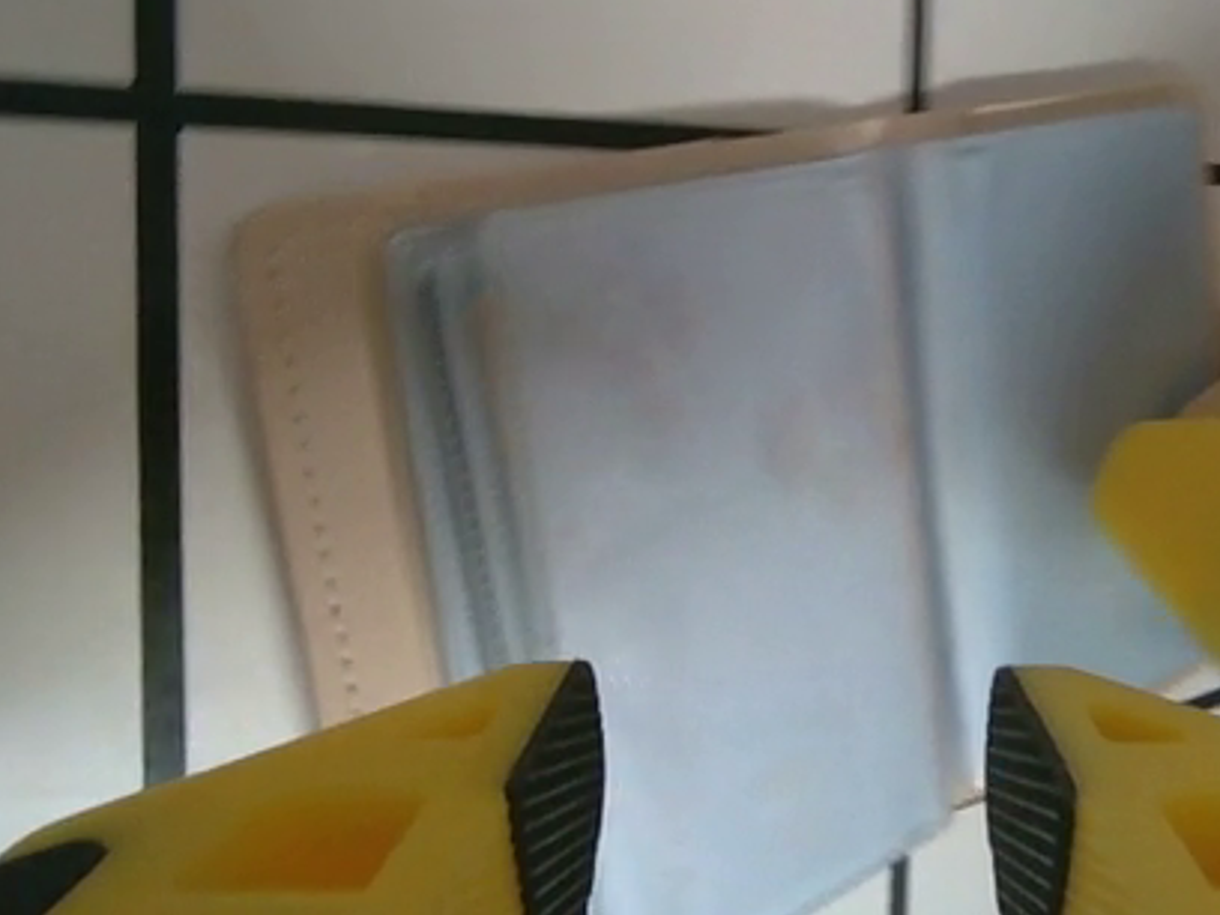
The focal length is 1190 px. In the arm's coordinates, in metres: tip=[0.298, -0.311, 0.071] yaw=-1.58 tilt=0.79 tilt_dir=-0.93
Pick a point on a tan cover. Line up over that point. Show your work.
Tan cover: pixel (309, 258)
Where the gripper would land: (504, 578)
Error right in the picture ≈ -0.020 m
Error up in the picture ≈ 0.037 m
Picture right, in the arm's axes = (cos(yaw), sin(yaw)) = (cos(-1.58), sin(-1.58)) = (-0.009, -1.000)
Picture up, in the arm's axes = (-sin(yaw), cos(yaw)) = (1.000, -0.009)
Move = error right × picture right + error up × picture up = -0.020 × (-0.009, -1.000) + 0.037 × (1.000, -0.009) = (0.037, 0.020) m
Target = tip + move = (0.298, -0.311) + (0.037, 0.020) = (0.335, -0.291) m
Distance to move = √(0.037² + 0.020²) = 0.042 m
Lined up already (within 0.02 m)? 0.042 ≥ 0.02, so no
